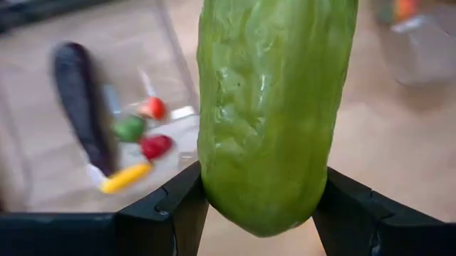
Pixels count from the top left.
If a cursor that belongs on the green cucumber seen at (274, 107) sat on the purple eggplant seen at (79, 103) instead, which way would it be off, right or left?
Left.
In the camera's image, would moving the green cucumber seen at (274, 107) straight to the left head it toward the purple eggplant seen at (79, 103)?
Yes.
